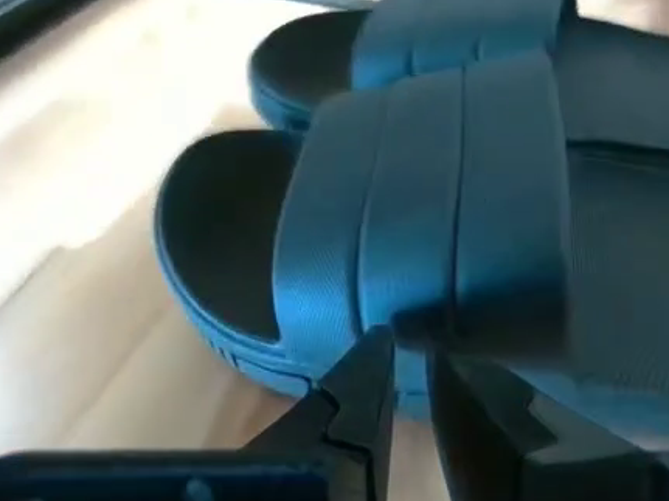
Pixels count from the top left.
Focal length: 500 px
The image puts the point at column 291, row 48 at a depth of 210 mm.
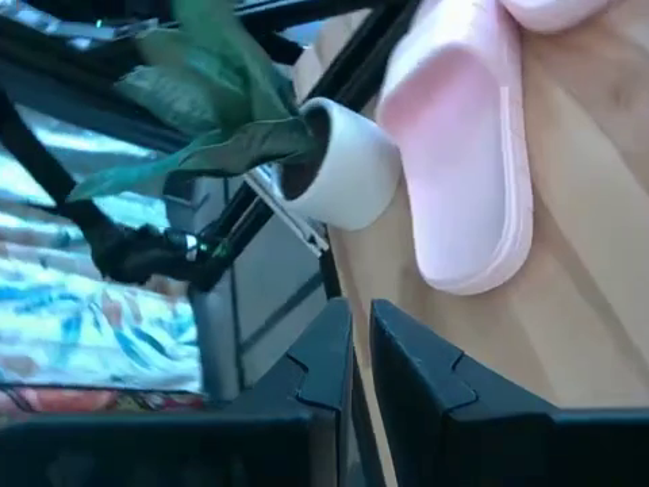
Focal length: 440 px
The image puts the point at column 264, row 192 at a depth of 435 mm.
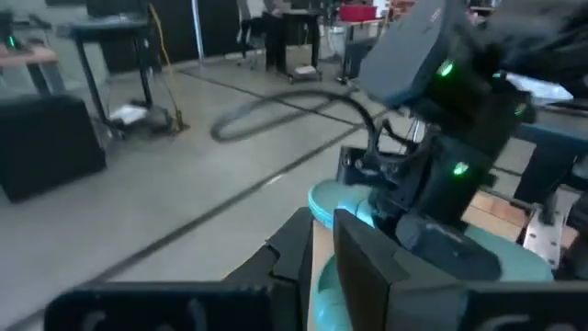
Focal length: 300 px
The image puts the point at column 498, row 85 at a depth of 194 mm.
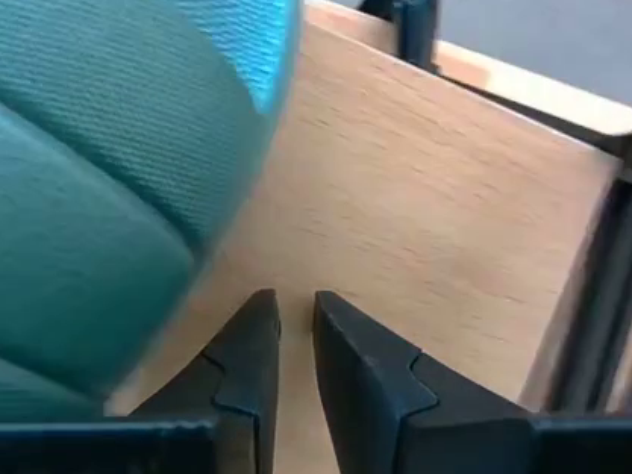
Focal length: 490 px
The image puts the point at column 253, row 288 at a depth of 102 mm.
